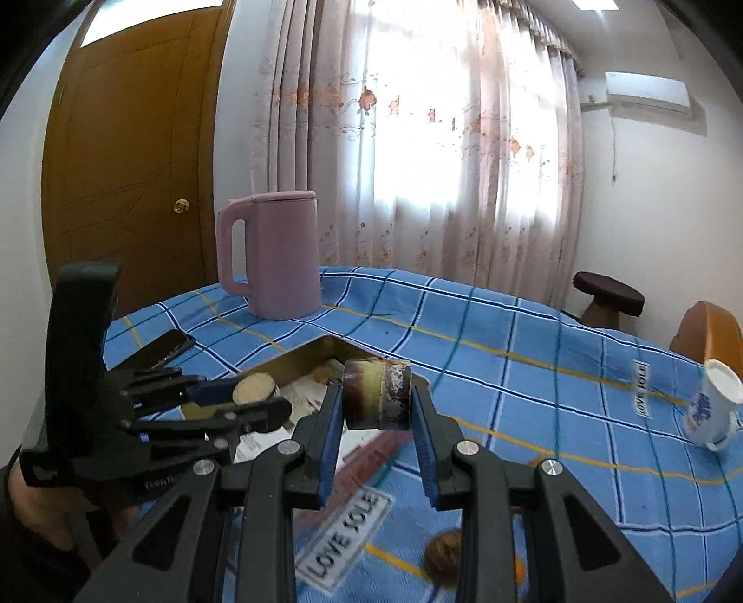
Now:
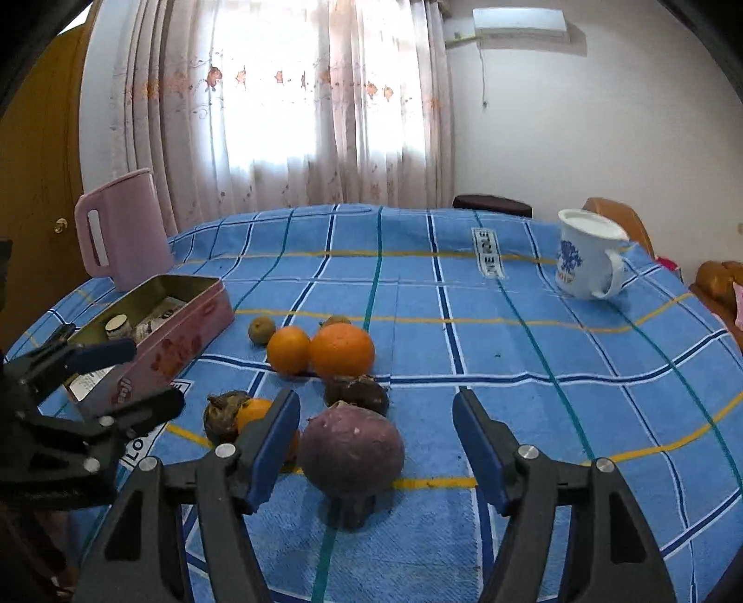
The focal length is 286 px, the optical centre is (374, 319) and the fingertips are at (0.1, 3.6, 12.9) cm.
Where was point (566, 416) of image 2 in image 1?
[671, 563]
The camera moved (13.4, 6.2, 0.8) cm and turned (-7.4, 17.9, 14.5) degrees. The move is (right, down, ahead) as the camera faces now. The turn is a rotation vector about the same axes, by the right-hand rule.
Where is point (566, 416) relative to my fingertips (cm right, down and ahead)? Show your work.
Match in image 1: (671, 563)
Lens distortion: too large to triangulate
Estimated depth ≈ 15.1 cm
Right of the camera ≈ 12.8 cm
Down from the camera ≈ 6.5 cm
Offset = (right, down, depth) - fingertips = (12.8, 6.5, 15.1) - (0.1, 3.6, 12.9) = (12.7, 2.9, 2.2) cm
If I closed now, would that point be between the fingertips? no
